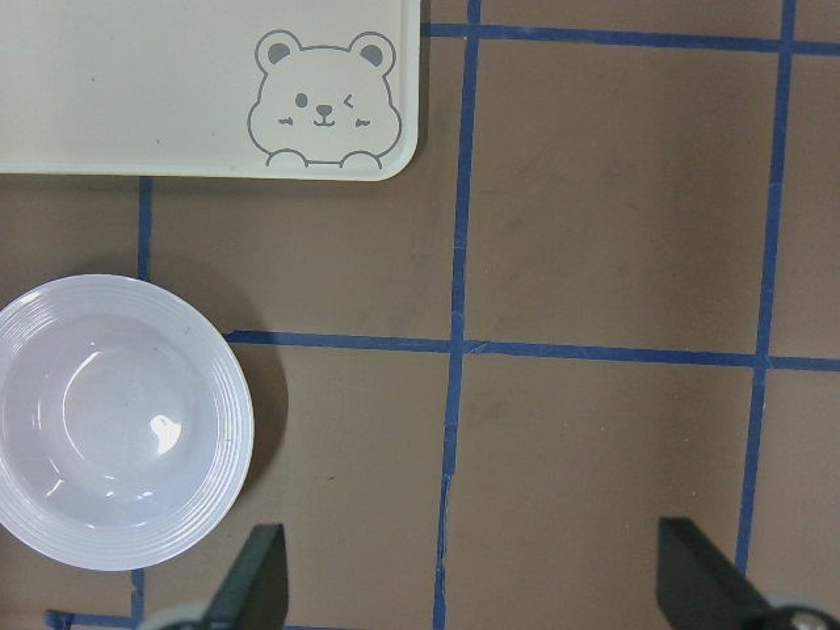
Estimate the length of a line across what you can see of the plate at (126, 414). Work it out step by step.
Real span ≈ 22.2 cm
Opposite edges: (126, 278), (126, 568)
Apparent span = 568 - 278 = 290 px
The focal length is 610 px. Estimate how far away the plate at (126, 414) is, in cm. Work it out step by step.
Distance from the camera = focal length · real span / apparent span = 610 · 22.2 / 290 = 46.7 cm
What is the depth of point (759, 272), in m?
0.471
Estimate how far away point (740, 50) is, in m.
0.458
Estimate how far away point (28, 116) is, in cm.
46.3
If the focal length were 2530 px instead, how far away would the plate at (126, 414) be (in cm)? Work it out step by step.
Distance from the camera = focal length · real span / apparent span = 2530 · 22.2 / 290 = 193.7 cm
